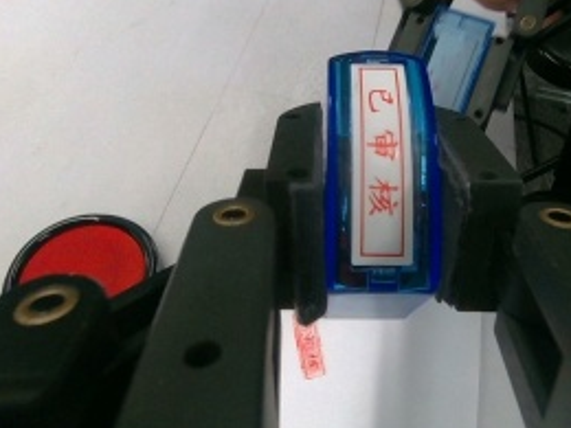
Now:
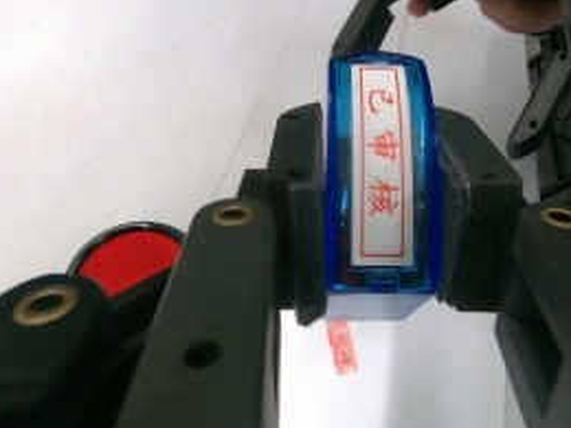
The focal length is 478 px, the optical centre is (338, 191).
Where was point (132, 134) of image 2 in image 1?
[87, 118]
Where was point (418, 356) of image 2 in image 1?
[389, 358]
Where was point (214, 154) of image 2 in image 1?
[176, 140]
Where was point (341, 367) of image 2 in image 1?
[308, 371]
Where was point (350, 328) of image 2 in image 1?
[318, 329]
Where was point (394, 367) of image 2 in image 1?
[363, 370]
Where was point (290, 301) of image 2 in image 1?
on the gripper
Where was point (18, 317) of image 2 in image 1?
on the gripper
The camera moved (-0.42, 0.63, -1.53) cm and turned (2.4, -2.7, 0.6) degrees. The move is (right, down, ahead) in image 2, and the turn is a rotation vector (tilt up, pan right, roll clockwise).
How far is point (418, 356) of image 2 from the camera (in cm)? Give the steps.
In image 1: (389, 358)
Lens distortion: small
Corrected for the turn = (389, 358) rotated by (-2.4, 2.7, -0.6) degrees = (415, 381)
Parallax in y = 381 - 356 = 25 px
Pixels from centre = 381 - 191 = 190 px
Depth = (focal length × move down - pixels from centre × move ahead) / parallax = (478 × 0.63 - 190 × (-1.53)) / 25 = (301.14 - (-290.7)) / 25 = 591.84 / 25 = 23.7 cm
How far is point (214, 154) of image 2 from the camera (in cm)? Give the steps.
In image 1: (176, 140)
Lens distortion: small
Corrected for the turn = (176, 140) rotated by (-2.4, 2.7, -0.6) degrees = (201, 162)
Parallax in x = 201 - 214 = -13 px
Pixels from centre = 201 - 338 = -137 px
Depth = (focal length × move right - pixels from centre × move ahead) / parallax = (478 × (-0.42) - (-137) × (-1.53)) / (-13) = (-200.76 - 209.61) / (-13) = -410.37 / (-13) = 31.6 cm
